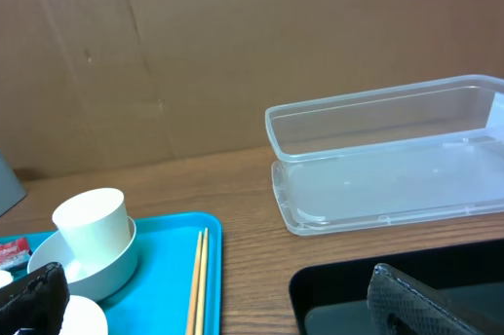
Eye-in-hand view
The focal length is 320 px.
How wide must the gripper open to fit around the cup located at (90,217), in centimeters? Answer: 6.7
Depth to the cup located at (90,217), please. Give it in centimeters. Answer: 34.2
